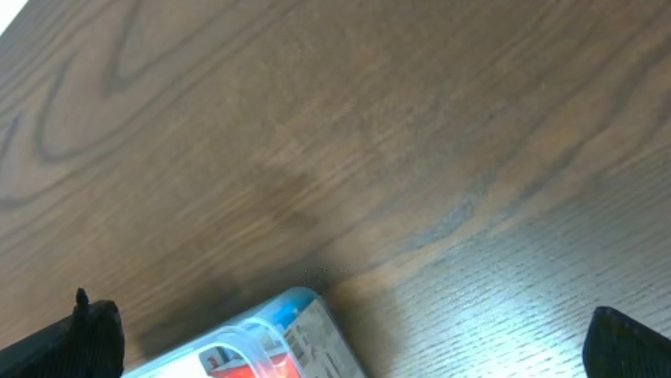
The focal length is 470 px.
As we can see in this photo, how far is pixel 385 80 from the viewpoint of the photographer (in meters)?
0.289

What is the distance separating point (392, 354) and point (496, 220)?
118 millimetres

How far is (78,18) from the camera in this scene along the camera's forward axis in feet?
1.226

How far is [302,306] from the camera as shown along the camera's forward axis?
0.307 m

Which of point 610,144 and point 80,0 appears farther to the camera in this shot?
point 80,0

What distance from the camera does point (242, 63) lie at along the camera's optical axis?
32.5 cm

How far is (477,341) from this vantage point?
0.297 meters

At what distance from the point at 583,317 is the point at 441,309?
8.3 centimetres

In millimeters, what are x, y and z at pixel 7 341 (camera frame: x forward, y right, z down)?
(485, -328, 152)

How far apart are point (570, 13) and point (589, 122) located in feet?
0.195

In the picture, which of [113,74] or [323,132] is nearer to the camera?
[323,132]

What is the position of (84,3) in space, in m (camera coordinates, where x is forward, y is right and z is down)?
(0.369, -0.197, -0.146)

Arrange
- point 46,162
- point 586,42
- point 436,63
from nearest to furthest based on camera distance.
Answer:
point 586,42 → point 436,63 → point 46,162

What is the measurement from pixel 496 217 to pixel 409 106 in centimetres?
8.5

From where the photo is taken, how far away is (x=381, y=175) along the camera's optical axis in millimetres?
302

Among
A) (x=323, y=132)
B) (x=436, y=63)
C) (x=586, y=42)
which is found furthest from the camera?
(x=323, y=132)

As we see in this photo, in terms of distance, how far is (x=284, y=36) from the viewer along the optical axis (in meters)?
0.309

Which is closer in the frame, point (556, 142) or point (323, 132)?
point (556, 142)

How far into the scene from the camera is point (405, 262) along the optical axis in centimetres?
30.6

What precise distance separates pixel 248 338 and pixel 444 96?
0.184 metres

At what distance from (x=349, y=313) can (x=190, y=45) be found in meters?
0.222

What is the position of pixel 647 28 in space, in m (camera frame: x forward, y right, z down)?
(0.231, 0.160, -0.083)

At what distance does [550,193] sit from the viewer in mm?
264
